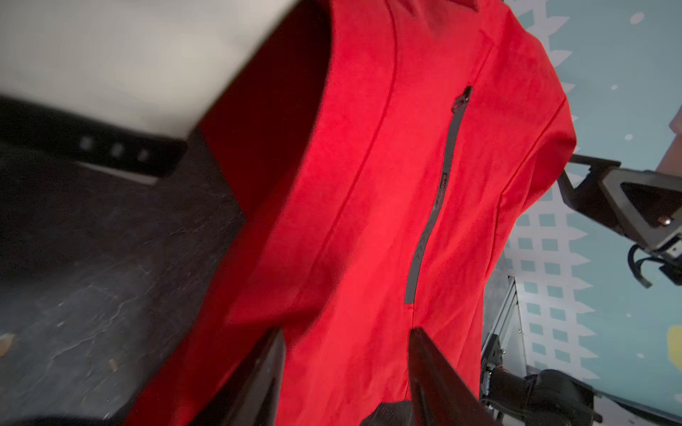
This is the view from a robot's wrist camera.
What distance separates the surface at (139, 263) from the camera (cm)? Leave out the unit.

13.0

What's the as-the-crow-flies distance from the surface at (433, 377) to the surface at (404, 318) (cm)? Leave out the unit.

15.9

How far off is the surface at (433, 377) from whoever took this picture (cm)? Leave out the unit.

6.9

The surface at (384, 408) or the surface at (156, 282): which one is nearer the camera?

surface at (156, 282)

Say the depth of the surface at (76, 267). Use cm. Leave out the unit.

11.5

